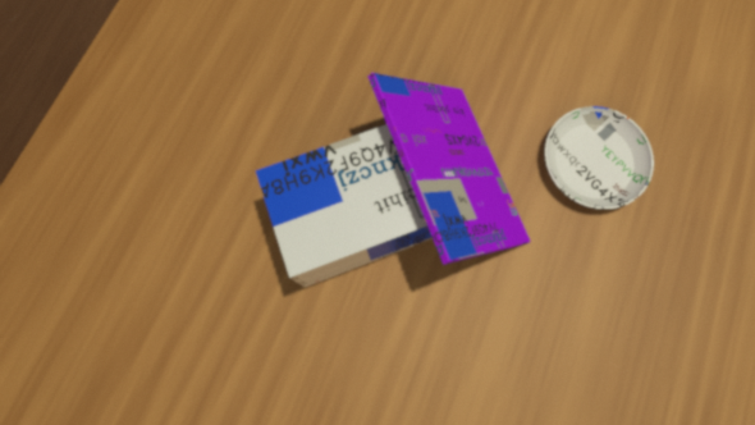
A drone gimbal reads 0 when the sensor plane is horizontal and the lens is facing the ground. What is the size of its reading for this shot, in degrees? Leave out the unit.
13

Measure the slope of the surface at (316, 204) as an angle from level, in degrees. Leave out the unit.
0

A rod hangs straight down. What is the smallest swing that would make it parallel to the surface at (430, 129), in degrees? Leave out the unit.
43

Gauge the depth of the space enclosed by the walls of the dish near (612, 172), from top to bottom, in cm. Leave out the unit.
0.7

